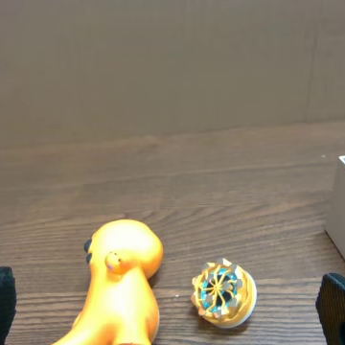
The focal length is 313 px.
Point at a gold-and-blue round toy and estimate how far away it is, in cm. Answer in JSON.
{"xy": [224, 293], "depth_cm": 24.7}
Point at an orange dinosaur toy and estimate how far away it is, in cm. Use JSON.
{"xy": [121, 283], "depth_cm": 22.5}
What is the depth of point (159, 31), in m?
0.518
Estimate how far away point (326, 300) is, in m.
0.092
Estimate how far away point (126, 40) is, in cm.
52.7
